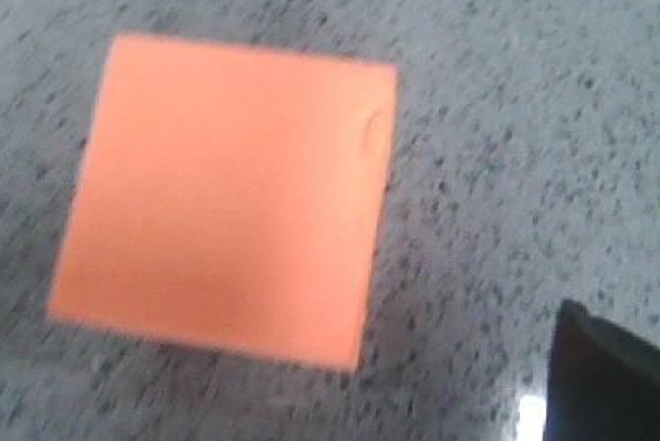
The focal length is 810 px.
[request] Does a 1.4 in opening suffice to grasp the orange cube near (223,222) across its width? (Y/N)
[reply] N
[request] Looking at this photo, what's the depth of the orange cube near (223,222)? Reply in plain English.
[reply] The estimated depth of the orange cube near (223,222) from the camera is 16.0 cm.
